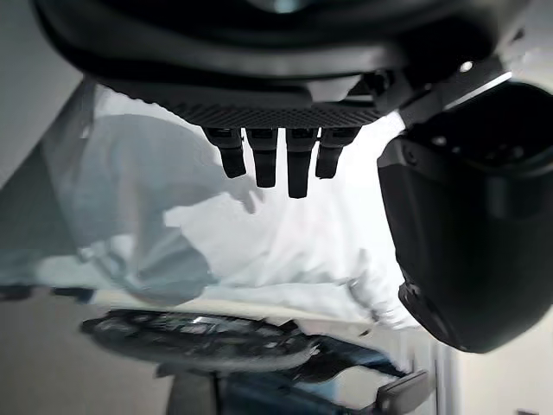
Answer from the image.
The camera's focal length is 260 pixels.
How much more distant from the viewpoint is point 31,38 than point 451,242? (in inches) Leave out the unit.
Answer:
2.6
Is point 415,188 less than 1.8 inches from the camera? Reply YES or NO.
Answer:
NO.
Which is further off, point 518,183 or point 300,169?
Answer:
point 300,169
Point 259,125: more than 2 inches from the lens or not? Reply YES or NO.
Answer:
YES.
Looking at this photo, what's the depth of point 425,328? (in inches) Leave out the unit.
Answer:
3.9
